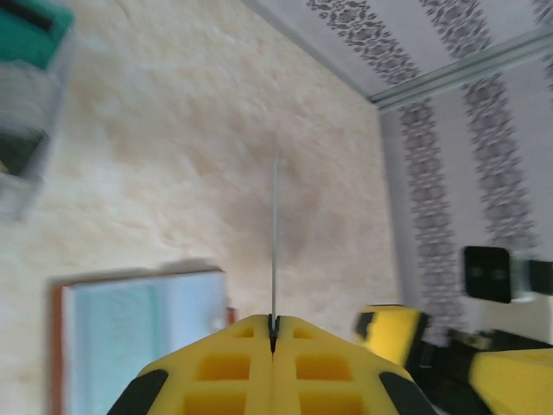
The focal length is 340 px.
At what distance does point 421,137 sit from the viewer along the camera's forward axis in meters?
0.747

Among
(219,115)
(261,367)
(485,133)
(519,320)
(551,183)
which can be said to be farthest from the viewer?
(485,133)

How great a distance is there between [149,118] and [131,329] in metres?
0.189

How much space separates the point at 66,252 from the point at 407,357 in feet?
0.884

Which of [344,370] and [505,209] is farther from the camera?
[505,209]

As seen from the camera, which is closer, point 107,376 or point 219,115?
point 107,376

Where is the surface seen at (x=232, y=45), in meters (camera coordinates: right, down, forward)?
(-0.049, -0.208, 0.427)

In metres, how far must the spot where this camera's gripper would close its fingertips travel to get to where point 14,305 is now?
0.212

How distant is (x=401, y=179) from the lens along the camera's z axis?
0.761m

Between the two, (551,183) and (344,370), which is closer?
(344,370)

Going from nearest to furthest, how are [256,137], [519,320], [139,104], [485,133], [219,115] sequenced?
[519,320], [139,104], [219,115], [256,137], [485,133]

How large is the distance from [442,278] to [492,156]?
25.6cm

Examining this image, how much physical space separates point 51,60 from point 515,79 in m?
0.760

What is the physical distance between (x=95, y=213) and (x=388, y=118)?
71.3cm

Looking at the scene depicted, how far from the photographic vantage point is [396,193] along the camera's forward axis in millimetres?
764

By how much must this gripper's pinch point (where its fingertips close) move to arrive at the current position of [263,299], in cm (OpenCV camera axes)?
(-1.0, 6.9, 30.1)

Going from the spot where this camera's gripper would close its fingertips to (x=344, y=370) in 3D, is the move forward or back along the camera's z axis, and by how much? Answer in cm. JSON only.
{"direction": "back", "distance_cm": 2.5}

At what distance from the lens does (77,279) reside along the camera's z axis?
9.84 inches

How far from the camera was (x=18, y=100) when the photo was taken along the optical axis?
0.193m

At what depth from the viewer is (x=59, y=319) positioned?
23.1cm

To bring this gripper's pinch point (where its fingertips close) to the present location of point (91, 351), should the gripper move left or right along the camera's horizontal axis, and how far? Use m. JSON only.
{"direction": "left", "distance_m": 0.129}

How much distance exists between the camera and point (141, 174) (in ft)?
0.998

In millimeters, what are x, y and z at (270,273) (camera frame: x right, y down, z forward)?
(-1, 76, 411)

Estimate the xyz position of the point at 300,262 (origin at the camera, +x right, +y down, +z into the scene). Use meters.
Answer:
(0.040, 0.070, 0.460)

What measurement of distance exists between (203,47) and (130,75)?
112 mm

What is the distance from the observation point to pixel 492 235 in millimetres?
635

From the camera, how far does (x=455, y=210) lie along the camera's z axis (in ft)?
2.237
